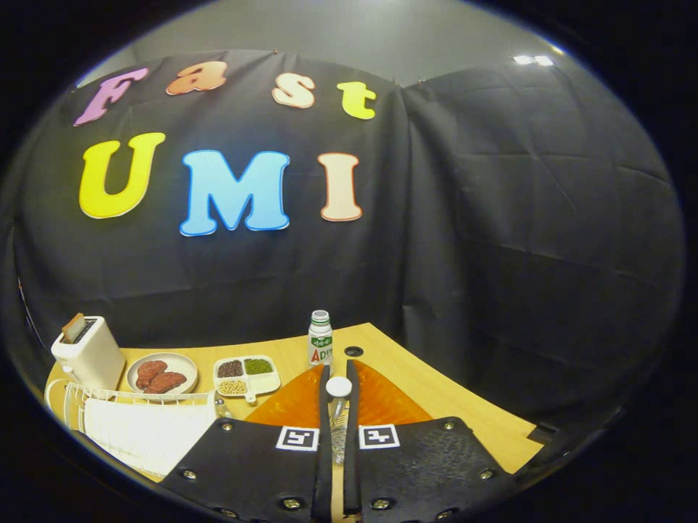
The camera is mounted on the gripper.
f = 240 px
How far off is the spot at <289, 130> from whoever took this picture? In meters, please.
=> Its depth is about 0.715 meters.
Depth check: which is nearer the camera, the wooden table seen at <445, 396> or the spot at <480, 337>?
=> It looks like the wooden table seen at <445, 396> is nearer.
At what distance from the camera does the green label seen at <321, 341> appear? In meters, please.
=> The camera is 0.457 meters from the green label seen at <321, 341>.
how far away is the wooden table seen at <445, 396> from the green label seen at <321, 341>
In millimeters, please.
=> It's about 326 millimeters.
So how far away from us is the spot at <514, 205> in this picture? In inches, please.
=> Estimated at 25.3 inches.
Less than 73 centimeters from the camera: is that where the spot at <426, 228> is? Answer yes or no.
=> no
